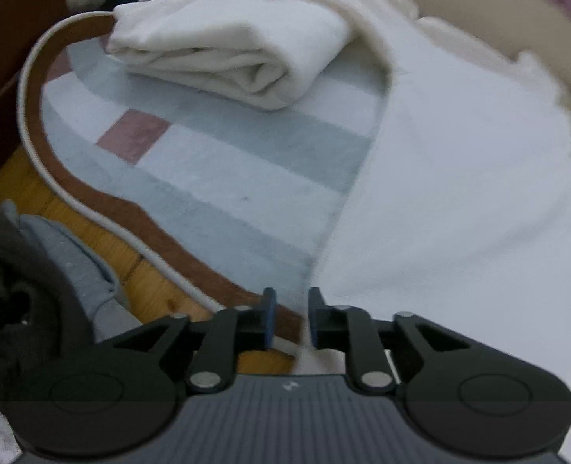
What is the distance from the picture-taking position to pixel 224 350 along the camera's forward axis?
74 millimetres

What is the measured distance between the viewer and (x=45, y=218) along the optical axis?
0.179 meters

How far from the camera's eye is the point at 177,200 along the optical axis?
19.8 cm

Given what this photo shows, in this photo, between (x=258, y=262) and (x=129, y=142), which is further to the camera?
(x=129, y=142)

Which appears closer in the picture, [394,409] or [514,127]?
[394,409]

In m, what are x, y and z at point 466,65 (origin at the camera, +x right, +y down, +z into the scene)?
(0.232, -0.213, 0.279)

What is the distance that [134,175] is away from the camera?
0.675 ft

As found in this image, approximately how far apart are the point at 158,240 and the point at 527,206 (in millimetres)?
306

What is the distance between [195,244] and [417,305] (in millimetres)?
147

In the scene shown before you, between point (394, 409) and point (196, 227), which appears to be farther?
point (196, 227)

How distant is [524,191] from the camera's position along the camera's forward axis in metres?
0.205

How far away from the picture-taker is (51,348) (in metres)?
0.124

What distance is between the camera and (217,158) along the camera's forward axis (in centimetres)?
21.4

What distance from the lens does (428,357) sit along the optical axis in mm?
65

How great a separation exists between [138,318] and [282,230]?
0.111m

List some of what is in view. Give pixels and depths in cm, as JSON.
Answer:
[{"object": "folded white garment", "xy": [222, 51], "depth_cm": 19.2}, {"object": "rug", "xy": [215, 173], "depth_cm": 20.9}]

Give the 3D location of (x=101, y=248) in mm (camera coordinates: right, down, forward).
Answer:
(-134, 12, 184)

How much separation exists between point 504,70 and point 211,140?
1.266ft
